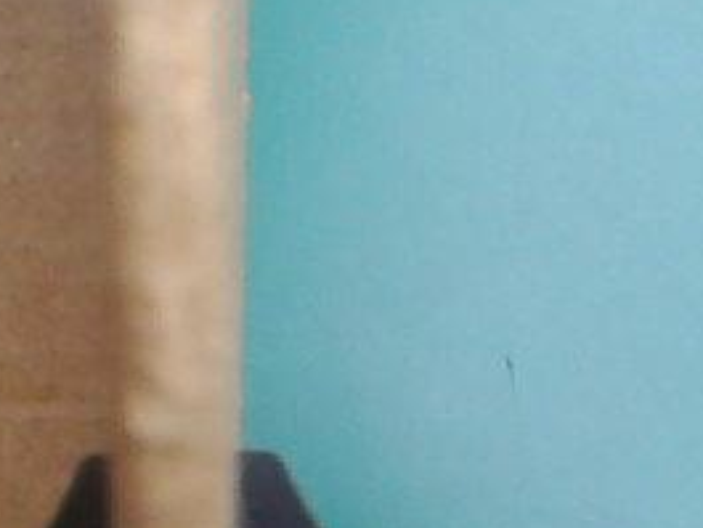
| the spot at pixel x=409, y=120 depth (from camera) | 41.2 cm |
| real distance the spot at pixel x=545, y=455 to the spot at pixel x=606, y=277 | 5.5 cm |
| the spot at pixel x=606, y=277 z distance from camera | 39.4 cm |
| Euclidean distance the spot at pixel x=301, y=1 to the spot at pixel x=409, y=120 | 5.6 cm |
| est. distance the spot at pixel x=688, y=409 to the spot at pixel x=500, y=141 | 9.4 cm |
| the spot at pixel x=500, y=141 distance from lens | 40.8 cm |
